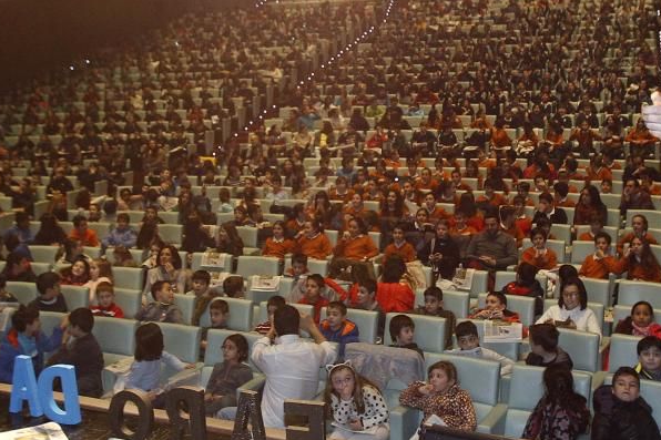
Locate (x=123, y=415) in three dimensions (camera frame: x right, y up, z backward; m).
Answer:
(-0.84, -0.79, -3.43)

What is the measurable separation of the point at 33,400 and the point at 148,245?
4.05 meters

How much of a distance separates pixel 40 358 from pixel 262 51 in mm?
10566

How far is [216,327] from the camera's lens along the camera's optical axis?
5.34 meters

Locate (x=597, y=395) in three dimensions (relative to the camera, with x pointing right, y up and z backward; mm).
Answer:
(1159, -762, -3702)

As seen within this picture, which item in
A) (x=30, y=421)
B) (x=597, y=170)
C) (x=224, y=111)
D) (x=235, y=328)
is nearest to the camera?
(x=30, y=421)

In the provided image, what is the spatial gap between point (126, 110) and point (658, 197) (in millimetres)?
7689

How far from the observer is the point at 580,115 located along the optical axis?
33.9ft

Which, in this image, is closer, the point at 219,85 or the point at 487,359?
the point at 487,359

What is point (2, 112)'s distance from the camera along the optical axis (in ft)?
44.9

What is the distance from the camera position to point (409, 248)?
6.68 meters

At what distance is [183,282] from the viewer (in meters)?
6.35

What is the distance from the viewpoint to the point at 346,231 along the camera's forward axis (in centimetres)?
711

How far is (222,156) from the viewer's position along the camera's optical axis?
37.0ft

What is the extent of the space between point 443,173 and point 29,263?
13.8 ft

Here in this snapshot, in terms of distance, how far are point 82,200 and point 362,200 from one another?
2.90 m

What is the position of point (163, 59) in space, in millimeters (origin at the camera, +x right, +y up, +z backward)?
(-2948, 2835, -15143)

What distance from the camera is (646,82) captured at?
36.6ft

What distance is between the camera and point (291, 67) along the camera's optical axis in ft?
46.1

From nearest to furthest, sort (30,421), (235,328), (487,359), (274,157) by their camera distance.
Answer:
1. (30,421)
2. (487,359)
3. (235,328)
4. (274,157)

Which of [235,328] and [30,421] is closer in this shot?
[30,421]

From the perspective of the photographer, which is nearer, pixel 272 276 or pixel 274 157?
pixel 272 276

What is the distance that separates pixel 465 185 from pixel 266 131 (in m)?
3.92
